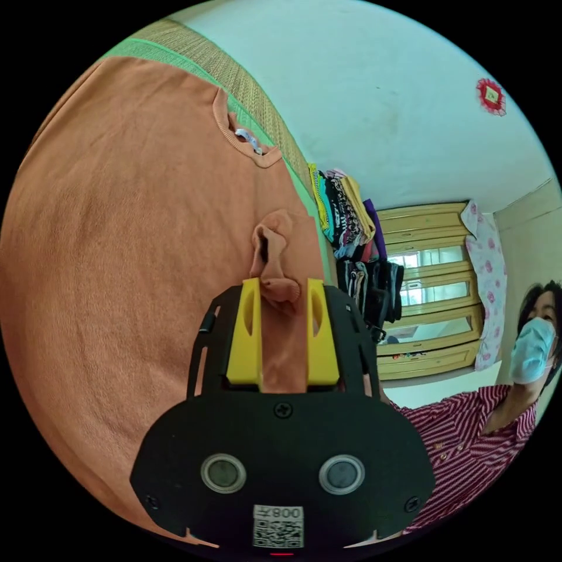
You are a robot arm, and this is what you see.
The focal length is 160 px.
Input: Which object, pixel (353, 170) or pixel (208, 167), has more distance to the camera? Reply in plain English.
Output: Pixel (353, 170).
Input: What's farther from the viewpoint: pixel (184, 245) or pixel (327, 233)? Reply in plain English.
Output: Pixel (327, 233) is farther.
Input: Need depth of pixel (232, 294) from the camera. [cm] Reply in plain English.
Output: I'd say 10.5 cm.
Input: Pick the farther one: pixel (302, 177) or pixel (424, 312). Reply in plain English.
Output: My answer is pixel (424, 312).
